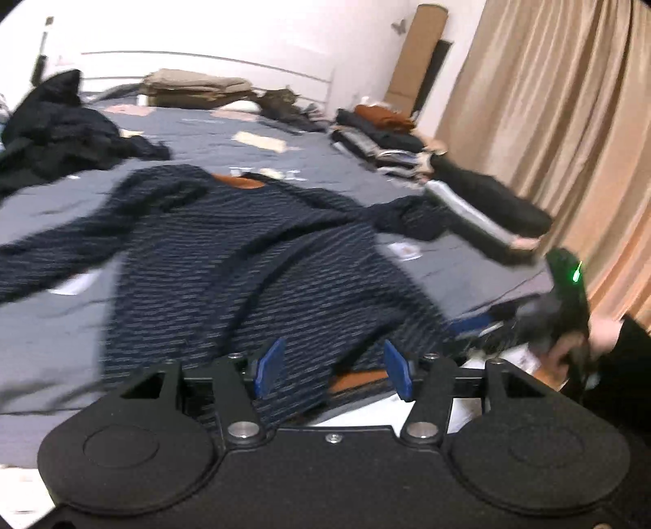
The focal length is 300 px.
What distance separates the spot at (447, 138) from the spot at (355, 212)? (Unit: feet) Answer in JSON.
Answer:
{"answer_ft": 5}
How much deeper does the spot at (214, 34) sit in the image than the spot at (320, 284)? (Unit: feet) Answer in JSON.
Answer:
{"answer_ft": 3}
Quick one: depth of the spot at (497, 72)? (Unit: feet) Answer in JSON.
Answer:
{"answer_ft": 5}
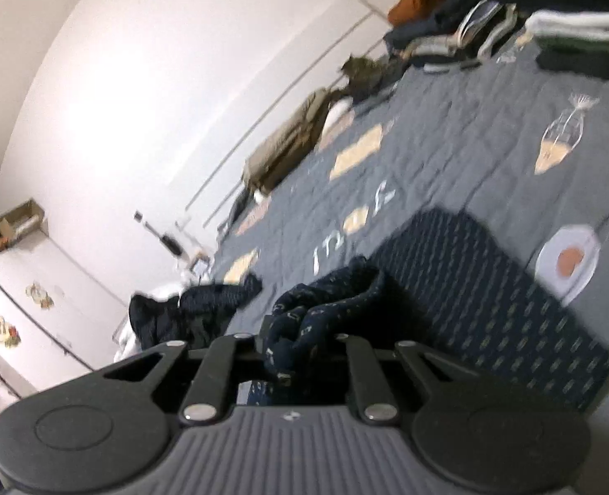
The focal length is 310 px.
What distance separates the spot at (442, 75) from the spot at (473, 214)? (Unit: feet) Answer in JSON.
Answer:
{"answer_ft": 2}
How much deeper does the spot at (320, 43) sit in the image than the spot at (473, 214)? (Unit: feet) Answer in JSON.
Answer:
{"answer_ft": 4}
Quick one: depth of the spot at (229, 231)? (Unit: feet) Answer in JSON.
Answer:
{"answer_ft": 6}
